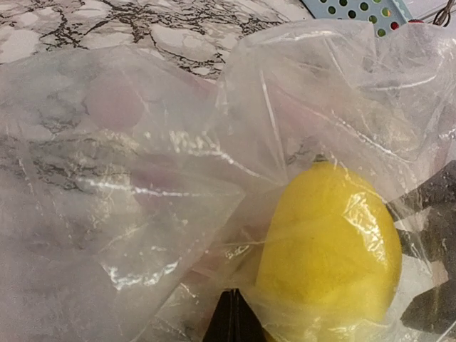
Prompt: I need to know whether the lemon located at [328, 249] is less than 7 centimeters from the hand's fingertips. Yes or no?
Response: yes

